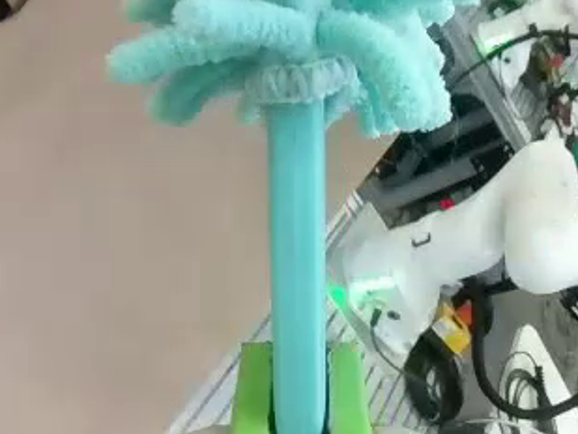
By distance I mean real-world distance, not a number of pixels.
Let me check the distance from the spot at pixel 92,154 to the spot at pixel 453,57. Round it.
Answer:
160 cm
Depth of the spot at pixel 453,57 from the viewer? Round it.
Answer:
203 cm
Compute the depth of the spot at pixel 60,17 in camera coordinates. Round it.
Answer:
68 cm
I'd like the distance from the camera to the spot at pixel 307,375. Round it.
Answer:
12 cm
Tell me the distance from the camera to the spot at pixel 410,238. Round it.
Answer:
106 cm
